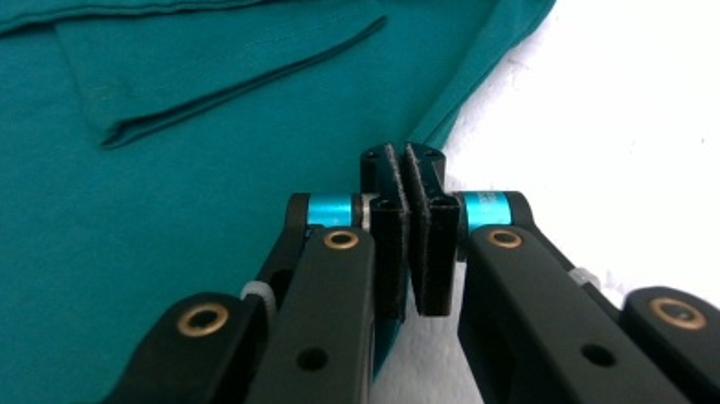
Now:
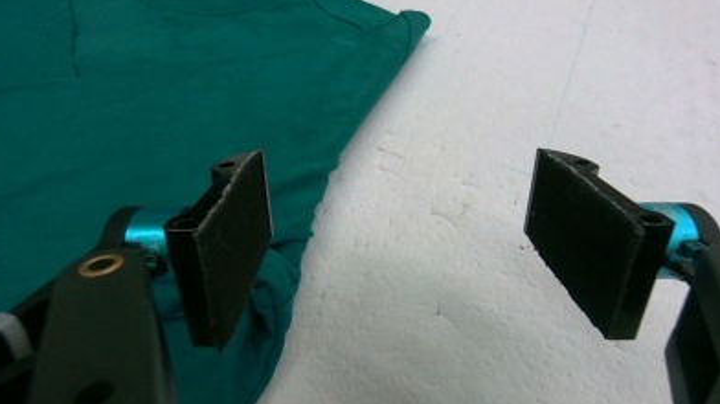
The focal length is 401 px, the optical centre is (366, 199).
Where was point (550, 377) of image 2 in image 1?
out of view
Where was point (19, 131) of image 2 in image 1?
[53, 32]
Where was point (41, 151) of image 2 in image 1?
[84, 59]
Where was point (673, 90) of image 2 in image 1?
out of view
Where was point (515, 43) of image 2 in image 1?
out of view
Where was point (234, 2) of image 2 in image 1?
out of view
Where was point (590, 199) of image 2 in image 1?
on the gripper
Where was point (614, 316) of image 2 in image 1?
on the gripper
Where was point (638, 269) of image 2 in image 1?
on the gripper
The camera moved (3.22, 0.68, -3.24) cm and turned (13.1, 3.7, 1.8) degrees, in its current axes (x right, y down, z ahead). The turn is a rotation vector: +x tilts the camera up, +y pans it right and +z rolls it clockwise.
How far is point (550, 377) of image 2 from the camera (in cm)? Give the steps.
Match in image 1: out of view, so can't triangulate
Depth by eye ≈ 11.5 cm
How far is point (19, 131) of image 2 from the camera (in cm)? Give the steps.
Match in image 1: (53, 32)
Lens distortion: small
Without the rotation = (53, 32) rotated by (-13.1, -3.7, -1.8) degrees = (28, 136)
Shift in x = 28 − 19 = 9 px, too small to triangulate
Depth by eye ≈ 17.9 cm
